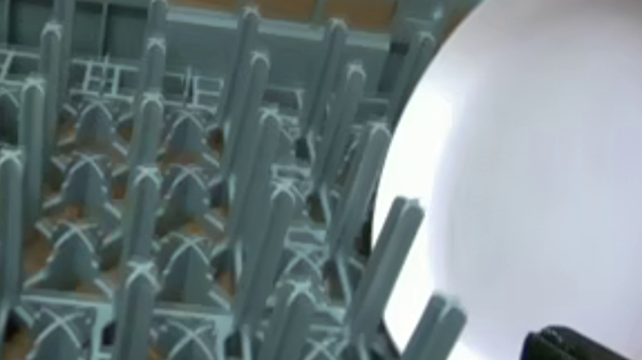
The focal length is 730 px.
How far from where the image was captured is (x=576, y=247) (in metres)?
0.288

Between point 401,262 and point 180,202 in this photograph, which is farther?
point 180,202

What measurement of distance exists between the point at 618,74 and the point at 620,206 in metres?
0.055

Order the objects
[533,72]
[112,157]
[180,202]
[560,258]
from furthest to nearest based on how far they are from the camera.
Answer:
[112,157]
[180,202]
[533,72]
[560,258]

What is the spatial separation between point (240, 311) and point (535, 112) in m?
0.155

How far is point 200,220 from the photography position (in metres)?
0.377

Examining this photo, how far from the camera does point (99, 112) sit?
399 millimetres

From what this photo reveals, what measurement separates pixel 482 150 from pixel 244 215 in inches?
4.64

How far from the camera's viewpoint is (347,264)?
0.378 m

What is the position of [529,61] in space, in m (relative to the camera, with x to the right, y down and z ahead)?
(0.089, -0.053, 0.338)

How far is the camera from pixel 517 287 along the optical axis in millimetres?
296

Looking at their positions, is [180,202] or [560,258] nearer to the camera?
[560,258]

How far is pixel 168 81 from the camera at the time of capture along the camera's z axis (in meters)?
0.466

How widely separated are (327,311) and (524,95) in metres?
0.131

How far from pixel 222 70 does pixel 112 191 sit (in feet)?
0.444

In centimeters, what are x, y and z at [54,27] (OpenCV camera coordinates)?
(-16.1, -9.2, 41.6)

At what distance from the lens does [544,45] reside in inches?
13.04

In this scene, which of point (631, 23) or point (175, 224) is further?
point (175, 224)

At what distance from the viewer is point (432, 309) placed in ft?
0.851

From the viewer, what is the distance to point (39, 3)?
1.423ft

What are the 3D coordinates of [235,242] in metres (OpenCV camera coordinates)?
(-0.043, 0.031, 0.367)

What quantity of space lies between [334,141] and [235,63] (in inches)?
3.13

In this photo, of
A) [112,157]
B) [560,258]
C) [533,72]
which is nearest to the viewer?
[560,258]
